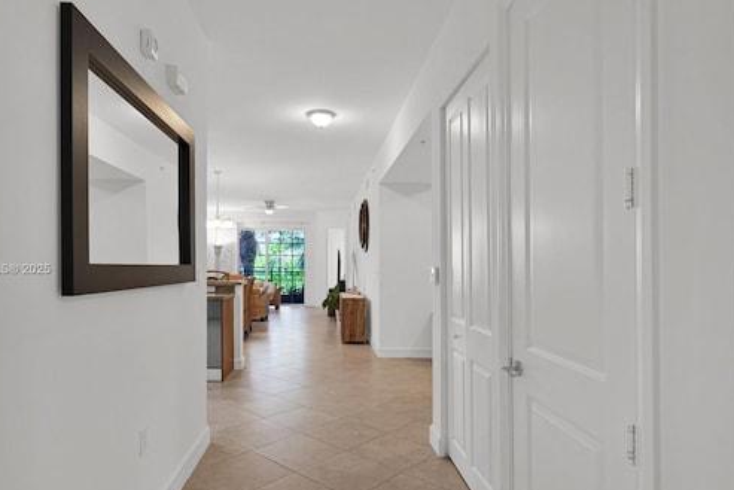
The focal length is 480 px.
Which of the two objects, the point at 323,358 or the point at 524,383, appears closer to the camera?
the point at 524,383

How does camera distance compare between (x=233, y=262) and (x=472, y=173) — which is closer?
(x=472, y=173)

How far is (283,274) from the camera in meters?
13.8

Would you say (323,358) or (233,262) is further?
(233,262)

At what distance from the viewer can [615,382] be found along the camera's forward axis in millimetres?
1216

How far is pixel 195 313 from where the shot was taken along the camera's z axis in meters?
2.73

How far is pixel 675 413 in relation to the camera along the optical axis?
1013 millimetres

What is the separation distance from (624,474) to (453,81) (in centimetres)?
208

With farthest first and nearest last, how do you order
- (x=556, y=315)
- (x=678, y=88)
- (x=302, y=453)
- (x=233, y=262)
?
(x=233, y=262)
(x=302, y=453)
(x=556, y=315)
(x=678, y=88)

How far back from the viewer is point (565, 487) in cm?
146

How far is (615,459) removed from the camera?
1.21 meters

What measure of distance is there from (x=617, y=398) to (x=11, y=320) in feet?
4.86

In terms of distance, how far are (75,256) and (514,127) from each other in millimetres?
1548

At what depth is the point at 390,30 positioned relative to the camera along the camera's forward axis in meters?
2.96

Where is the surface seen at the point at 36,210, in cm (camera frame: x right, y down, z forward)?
(-85, -9, 119)

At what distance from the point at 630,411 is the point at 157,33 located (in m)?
2.26

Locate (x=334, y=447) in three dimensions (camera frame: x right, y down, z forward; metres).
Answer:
(-0.21, 1.29, 2.97)

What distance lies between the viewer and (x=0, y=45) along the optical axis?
1069mm

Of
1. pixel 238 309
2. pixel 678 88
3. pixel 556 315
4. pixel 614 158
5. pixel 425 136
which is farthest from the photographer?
pixel 238 309

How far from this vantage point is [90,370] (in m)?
1.44

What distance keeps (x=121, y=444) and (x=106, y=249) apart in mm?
720

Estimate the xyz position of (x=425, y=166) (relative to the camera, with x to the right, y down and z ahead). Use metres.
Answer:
(0.60, -0.82, 5.12)

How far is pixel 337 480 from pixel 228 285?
321 cm
